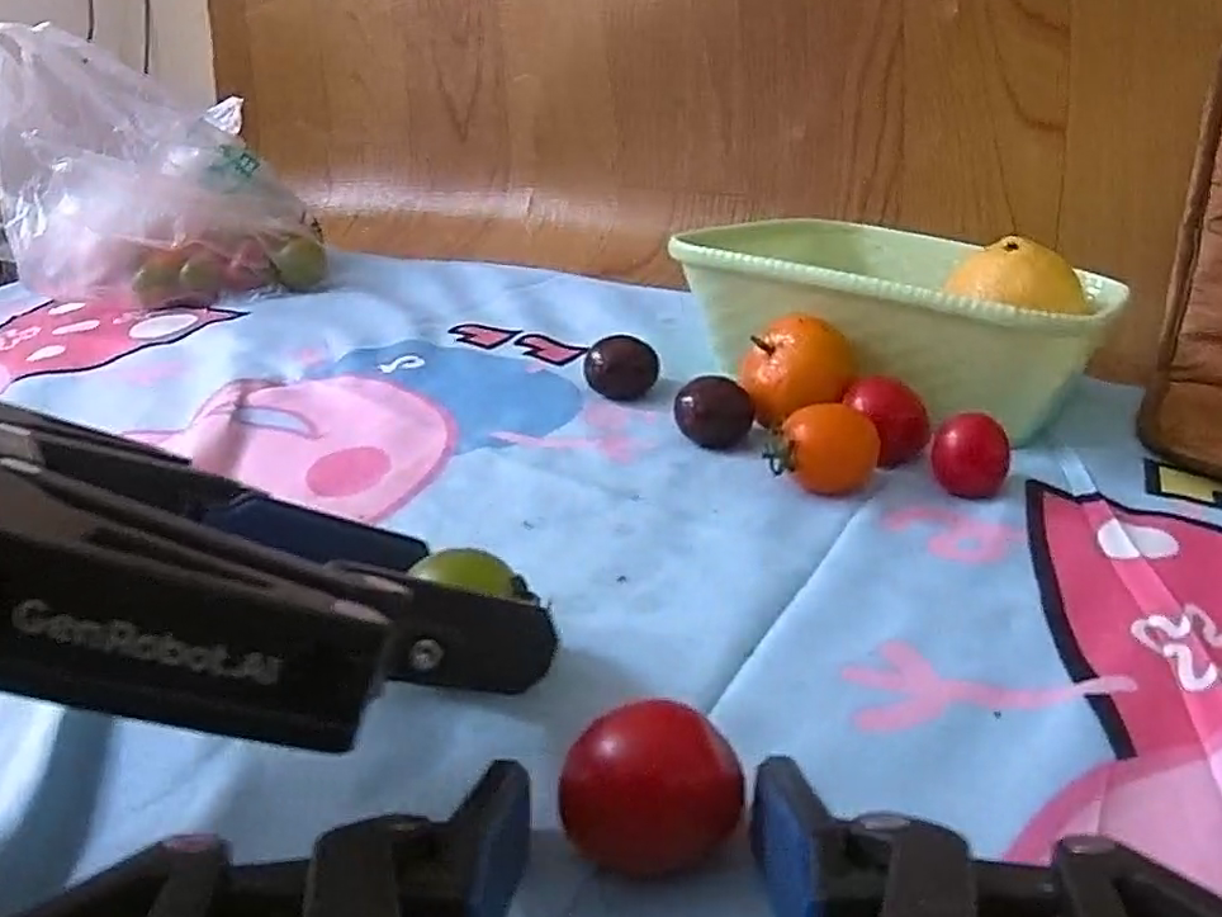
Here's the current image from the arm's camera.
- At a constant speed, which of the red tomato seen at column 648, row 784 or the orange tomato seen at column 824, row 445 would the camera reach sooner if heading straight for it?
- The red tomato.
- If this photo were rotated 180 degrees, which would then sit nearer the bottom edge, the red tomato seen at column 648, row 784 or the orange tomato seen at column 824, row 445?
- The orange tomato.
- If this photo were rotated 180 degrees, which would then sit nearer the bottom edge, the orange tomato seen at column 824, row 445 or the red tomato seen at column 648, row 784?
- The orange tomato.
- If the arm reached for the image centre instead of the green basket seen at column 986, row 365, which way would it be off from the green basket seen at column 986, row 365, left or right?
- Left.
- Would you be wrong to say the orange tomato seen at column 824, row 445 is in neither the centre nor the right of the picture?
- Yes.
